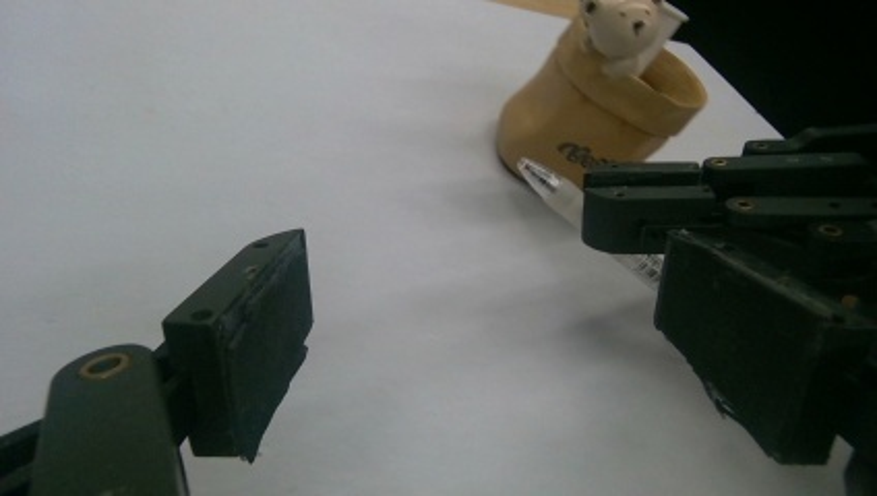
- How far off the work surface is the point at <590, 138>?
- 0.045 metres
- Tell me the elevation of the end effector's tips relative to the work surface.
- 0.063 metres
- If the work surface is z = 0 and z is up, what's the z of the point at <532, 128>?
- 0.031 metres
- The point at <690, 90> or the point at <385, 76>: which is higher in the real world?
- the point at <690, 90>
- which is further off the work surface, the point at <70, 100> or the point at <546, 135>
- the point at <546, 135>
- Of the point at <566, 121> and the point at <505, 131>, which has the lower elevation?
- the point at <505, 131>
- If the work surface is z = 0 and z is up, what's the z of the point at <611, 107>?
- 0.062 metres
